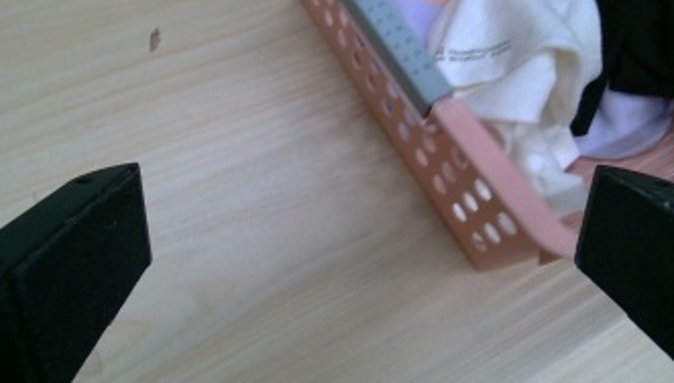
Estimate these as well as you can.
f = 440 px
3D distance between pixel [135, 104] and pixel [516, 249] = 7.7 in.
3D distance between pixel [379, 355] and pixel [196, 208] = 4.3 in.
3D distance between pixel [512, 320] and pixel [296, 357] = 3.9 in.
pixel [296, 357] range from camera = 7.6 in.
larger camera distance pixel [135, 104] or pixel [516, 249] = Pixel [135, 104].
